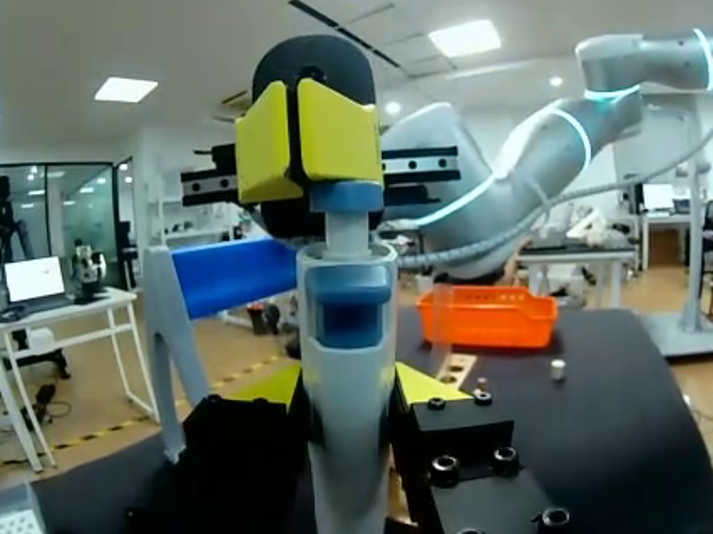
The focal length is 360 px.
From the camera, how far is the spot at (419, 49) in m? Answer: 3.04
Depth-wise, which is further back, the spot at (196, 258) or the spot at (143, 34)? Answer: spot at (143, 34)
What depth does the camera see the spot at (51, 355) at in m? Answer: 2.00
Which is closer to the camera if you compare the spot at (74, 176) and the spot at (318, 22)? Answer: spot at (318, 22)
